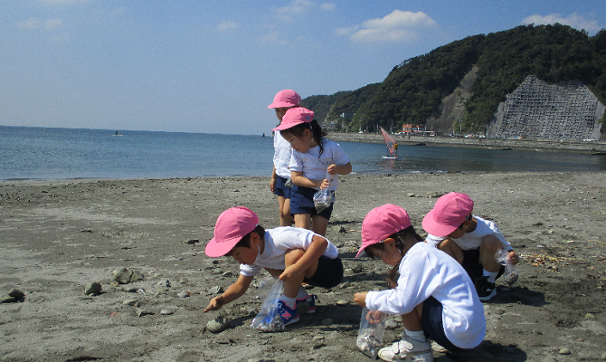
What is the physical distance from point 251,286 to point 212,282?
1.32 feet

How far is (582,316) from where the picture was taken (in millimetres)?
2986

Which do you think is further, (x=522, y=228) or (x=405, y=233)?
(x=522, y=228)

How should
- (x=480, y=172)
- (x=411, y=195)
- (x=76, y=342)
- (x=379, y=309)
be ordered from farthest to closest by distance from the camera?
(x=480, y=172) > (x=411, y=195) > (x=76, y=342) > (x=379, y=309)

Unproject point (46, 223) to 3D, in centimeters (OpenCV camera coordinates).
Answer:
(-442, 72, 688)

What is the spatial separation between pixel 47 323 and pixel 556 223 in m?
6.93

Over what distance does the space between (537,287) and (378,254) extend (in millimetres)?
2172

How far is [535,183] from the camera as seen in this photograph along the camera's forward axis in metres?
13.7

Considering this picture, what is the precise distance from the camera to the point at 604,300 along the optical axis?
10.8 ft

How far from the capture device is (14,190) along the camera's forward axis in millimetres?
11148

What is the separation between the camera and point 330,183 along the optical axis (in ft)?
12.2

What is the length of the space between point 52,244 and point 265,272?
317 centimetres

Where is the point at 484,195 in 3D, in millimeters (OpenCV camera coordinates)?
(4685, 386, 10320)

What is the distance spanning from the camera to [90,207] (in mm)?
8516

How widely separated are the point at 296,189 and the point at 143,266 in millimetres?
1975

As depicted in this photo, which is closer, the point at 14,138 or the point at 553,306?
the point at 553,306

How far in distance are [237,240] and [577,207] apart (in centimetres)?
809

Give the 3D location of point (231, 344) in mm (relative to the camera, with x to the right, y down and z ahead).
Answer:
(-474, 1076, 2633)

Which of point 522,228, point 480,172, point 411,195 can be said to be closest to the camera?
point 522,228

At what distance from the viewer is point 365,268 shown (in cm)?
430

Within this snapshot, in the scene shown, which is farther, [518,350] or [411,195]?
[411,195]

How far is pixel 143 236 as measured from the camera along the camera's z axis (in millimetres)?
5930

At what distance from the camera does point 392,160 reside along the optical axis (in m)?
33.8
